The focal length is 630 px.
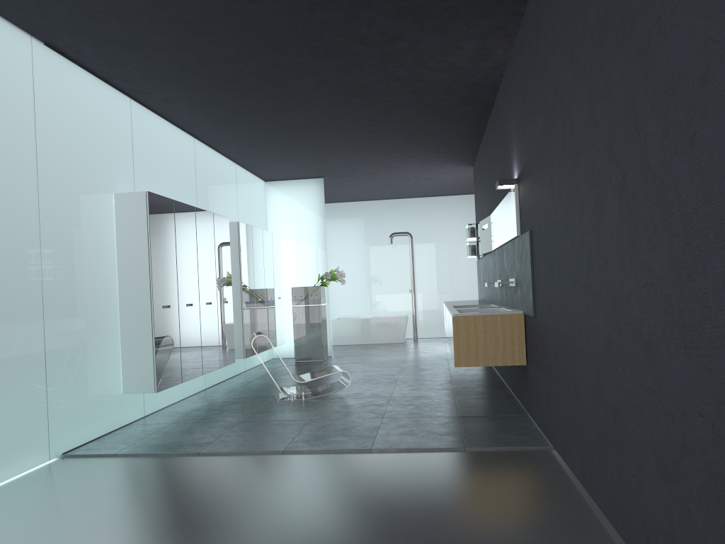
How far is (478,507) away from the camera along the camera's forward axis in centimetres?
395

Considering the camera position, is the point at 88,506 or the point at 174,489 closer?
the point at 88,506

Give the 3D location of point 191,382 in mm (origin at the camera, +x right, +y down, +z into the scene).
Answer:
(-2415, 1362, 8866)

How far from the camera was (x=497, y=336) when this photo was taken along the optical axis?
650 cm

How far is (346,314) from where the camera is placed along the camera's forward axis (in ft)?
55.9

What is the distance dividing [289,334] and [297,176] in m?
3.33

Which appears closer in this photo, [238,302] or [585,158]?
[585,158]

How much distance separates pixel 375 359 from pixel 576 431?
26.7 ft

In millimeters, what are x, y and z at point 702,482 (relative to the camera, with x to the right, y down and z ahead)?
(1219, 703, 2250)

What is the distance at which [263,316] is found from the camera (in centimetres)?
1125

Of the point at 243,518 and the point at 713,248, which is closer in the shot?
the point at 713,248

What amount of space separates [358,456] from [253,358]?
272 inches

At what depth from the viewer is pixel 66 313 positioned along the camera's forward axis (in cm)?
594

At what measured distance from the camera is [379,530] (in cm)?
364

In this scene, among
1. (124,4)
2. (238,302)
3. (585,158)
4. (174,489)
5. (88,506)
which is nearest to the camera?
(585,158)

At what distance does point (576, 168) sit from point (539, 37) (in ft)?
5.32

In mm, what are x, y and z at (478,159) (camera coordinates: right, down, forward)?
(2103, -2286, 11332)

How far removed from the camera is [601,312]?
3.51 m

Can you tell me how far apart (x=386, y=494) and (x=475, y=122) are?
6.55 m

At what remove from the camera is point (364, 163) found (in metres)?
12.0

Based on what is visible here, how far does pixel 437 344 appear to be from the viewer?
1484 centimetres

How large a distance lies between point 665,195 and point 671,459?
3.49 ft

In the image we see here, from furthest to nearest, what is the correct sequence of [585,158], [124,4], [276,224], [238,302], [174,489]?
[276,224] → [238,302] → [124,4] → [174,489] → [585,158]
